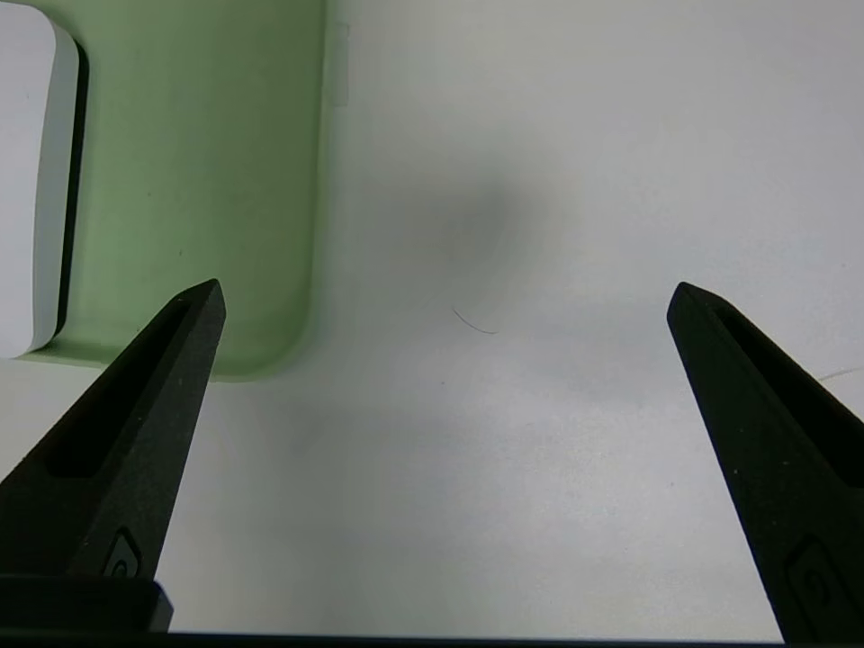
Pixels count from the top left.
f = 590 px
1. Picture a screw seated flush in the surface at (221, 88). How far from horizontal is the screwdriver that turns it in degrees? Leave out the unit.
89
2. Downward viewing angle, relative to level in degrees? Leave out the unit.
86
